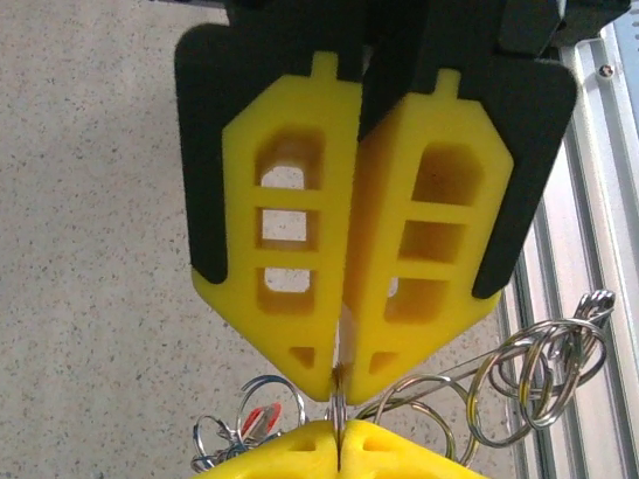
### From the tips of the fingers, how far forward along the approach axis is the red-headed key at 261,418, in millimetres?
approx. 161 mm

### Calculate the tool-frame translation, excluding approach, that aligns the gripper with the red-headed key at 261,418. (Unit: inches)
2.1 in left; 5.8 in down

